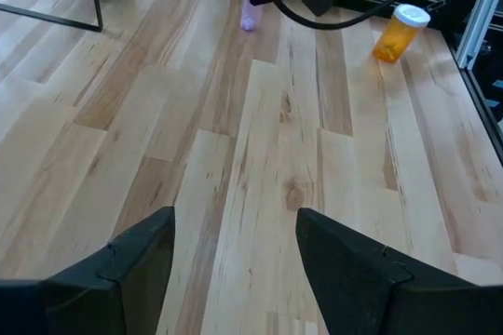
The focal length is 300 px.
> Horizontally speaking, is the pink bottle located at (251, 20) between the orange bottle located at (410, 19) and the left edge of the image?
yes
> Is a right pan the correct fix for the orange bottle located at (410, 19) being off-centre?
yes
